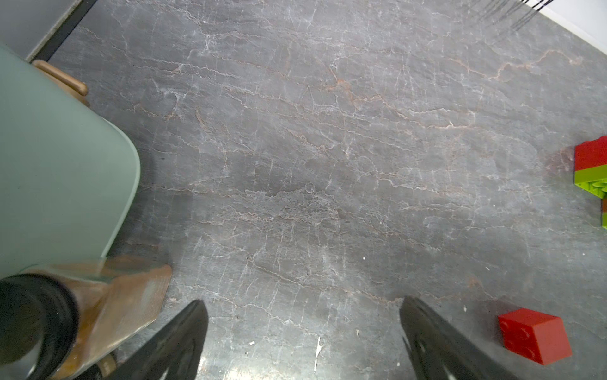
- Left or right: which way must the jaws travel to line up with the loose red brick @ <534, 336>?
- Right
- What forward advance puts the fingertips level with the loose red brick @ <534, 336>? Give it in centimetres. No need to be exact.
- 6 cm
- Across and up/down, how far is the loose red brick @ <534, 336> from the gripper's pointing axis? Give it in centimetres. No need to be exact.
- Right: 22 cm and down: 12 cm
